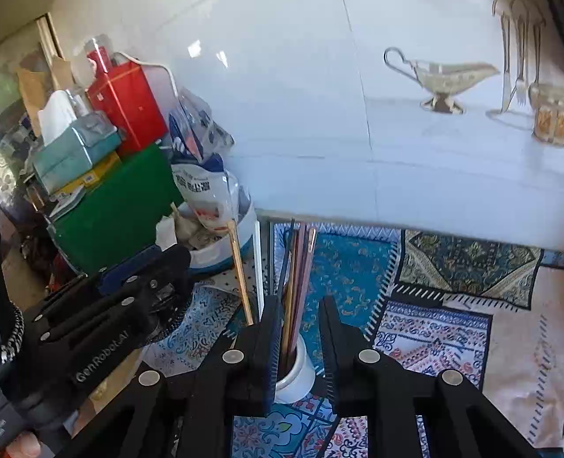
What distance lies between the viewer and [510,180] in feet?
0.837

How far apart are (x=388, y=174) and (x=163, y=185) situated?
0.440 m

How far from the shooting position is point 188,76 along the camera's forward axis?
40.9cm

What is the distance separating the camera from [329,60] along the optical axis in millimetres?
288

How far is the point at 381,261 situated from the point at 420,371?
203 millimetres

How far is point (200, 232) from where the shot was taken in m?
0.525

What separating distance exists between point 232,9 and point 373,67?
0.214 meters

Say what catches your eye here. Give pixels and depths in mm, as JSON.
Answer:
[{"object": "worktop", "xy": [502, 343], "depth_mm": 263}]

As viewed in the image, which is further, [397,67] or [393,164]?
[393,164]

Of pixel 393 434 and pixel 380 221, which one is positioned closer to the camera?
pixel 393 434

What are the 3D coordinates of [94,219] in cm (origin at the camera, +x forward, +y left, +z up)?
(42.2, 35.3, 2.1)

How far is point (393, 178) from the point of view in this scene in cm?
36.4

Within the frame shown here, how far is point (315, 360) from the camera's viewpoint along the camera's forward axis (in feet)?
1.151

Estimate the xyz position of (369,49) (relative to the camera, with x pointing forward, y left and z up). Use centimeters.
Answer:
(25.4, -9.8, 21.0)

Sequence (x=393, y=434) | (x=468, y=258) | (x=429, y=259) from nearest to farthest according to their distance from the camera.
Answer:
(x=393, y=434) < (x=468, y=258) < (x=429, y=259)

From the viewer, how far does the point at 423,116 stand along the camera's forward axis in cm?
27.8

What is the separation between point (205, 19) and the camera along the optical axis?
31.1 centimetres

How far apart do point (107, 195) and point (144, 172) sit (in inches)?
3.60
